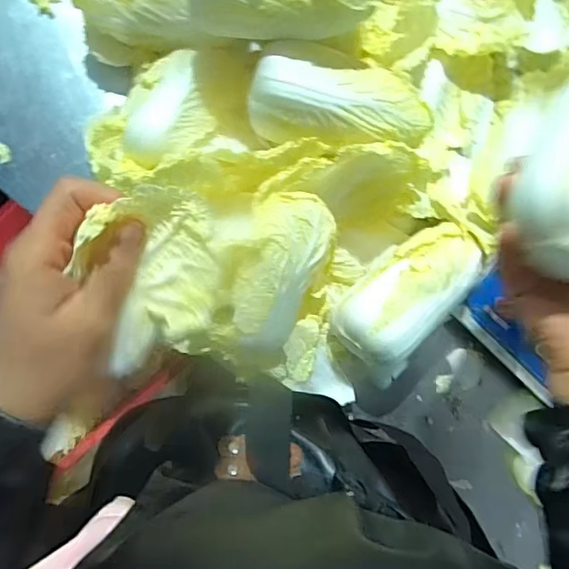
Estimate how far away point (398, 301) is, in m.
0.48
